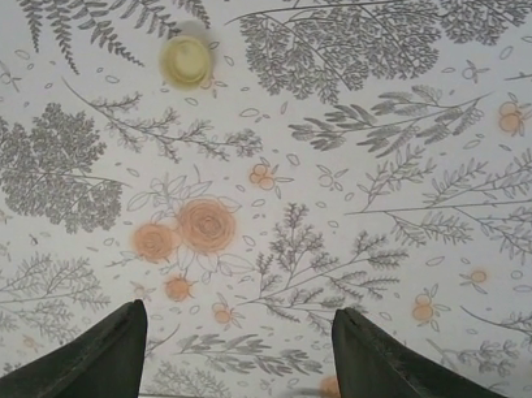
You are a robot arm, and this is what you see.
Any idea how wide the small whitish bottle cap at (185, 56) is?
0.031 m
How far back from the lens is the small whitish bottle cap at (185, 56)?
0.300 m
